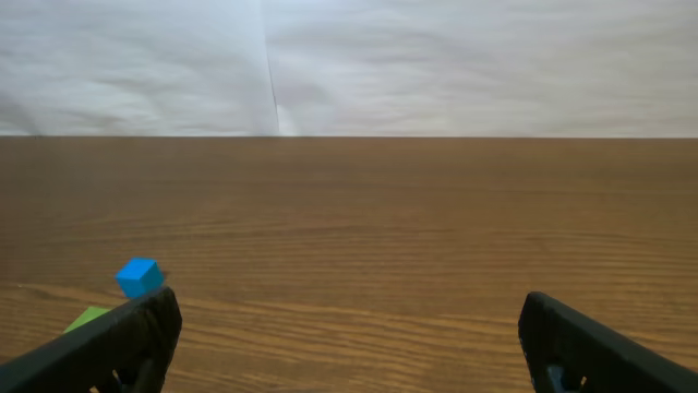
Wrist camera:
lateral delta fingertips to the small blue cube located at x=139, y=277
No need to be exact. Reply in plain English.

Measured left/right from the fingertips, the small blue cube located at x=139, y=277 sits 20 cm to the left.

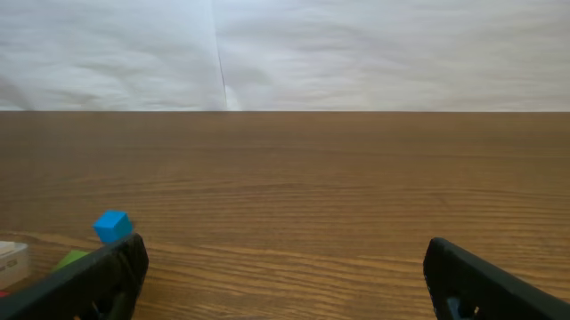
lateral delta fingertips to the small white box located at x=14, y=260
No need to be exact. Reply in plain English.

Measured left/right from the fingertips, the small white box located at x=14, y=260 sits 20 cm to the left.

